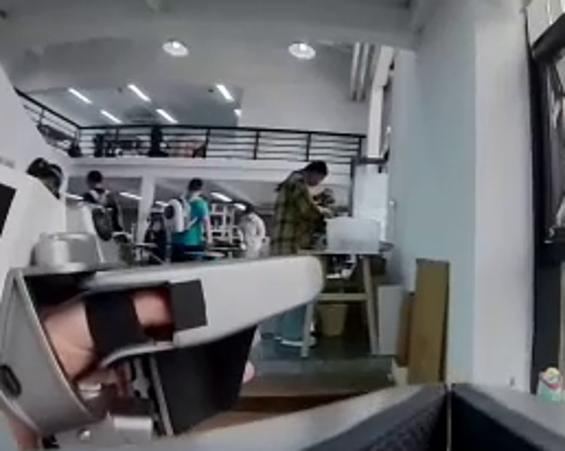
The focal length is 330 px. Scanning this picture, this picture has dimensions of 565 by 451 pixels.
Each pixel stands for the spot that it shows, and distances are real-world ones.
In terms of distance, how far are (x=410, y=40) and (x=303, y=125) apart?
4818 mm

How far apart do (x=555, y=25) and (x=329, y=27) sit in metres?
1.713

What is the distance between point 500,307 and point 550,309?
8.27 inches

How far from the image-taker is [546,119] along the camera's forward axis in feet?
3.008

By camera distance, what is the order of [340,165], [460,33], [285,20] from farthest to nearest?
1. [340,165]
2. [285,20]
3. [460,33]

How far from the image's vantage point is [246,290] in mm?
143

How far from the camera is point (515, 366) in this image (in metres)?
0.920

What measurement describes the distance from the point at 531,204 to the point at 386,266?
1994mm

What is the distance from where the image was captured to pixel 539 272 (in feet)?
2.996

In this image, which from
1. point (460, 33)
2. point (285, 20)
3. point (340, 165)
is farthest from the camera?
point (340, 165)

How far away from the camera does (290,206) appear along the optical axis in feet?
8.978

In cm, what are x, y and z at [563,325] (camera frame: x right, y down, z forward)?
(98.2, 39.2, 87.4)

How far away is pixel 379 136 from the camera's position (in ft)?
20.120

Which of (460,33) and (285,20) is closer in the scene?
(460,33)

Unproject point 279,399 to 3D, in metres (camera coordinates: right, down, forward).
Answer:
(-0.078, 0.971, 1.855)

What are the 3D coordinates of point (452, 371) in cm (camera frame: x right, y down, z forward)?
(65.1, 62.7, 118.5)

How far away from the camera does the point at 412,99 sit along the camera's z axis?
2276 mm

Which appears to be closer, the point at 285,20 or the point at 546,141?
the point at 546,141

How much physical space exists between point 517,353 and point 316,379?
4.503 ft

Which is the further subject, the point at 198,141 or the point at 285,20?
the point at 198,141

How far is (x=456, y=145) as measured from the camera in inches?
47.91

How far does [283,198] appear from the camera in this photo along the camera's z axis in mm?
2770

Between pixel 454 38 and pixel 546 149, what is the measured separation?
75.8 cm
